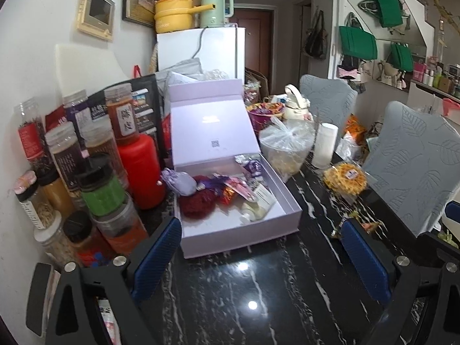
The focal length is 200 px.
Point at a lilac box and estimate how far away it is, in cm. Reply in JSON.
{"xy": [211, 129], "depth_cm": 52.5}
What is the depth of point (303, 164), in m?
0.588
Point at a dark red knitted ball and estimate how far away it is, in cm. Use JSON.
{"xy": [197, 205], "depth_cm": 37.2}
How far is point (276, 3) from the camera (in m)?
2.861
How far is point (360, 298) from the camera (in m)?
0.239
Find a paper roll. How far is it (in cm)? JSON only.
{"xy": [326, 136], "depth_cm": 51.9}
